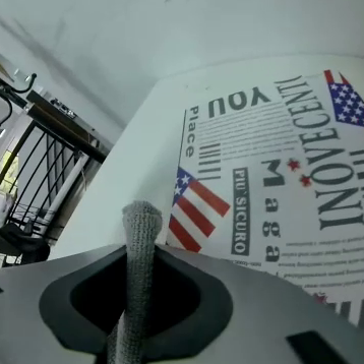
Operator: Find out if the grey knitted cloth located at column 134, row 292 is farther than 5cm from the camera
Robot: yes
